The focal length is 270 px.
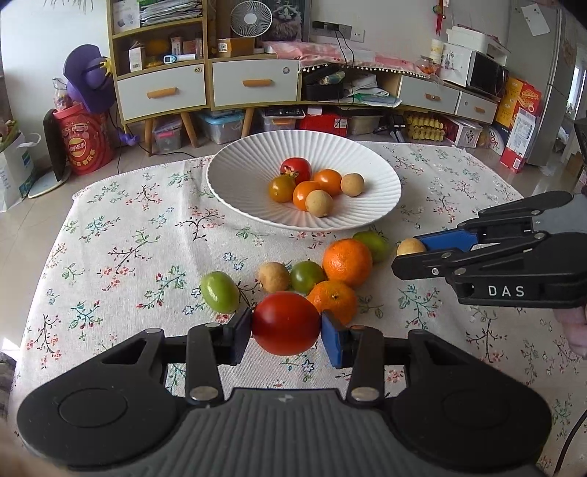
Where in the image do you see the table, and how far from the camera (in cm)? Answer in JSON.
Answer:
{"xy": [121, 239], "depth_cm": 25.4}

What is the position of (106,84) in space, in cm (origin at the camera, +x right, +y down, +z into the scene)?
(-73.7, -68.6, 78.8)

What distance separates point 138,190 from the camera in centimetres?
31.7

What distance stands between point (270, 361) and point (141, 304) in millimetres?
117

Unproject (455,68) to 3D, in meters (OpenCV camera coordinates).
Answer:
(1.008, -1.083, 1.111)

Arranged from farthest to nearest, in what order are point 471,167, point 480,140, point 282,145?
point 480,140 → point 471,167 → point 282,145

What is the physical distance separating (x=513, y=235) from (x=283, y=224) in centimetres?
17.9

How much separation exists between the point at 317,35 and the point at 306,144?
118.1cm

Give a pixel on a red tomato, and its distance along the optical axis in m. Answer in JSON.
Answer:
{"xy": [286, 323], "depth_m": 0.138}

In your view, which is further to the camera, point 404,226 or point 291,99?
point 291,99

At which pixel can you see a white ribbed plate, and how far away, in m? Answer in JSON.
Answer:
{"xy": [234, 176], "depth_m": 0.286}

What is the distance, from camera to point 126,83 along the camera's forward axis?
0.771 metres

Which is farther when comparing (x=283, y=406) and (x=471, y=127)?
(x=471, y=127)

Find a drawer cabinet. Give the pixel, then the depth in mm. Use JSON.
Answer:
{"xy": [206, 84], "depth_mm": 903}

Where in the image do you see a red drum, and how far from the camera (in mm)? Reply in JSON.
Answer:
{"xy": [83, 143], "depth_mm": 884}

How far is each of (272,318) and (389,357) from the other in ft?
0.216

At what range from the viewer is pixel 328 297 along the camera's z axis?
185 millimetres

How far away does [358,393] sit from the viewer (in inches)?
2.38

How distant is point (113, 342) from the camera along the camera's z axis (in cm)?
17.5

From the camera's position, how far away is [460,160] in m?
0.438

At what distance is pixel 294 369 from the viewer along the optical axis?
0.175 metres

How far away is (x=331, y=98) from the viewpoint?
1.071 metres
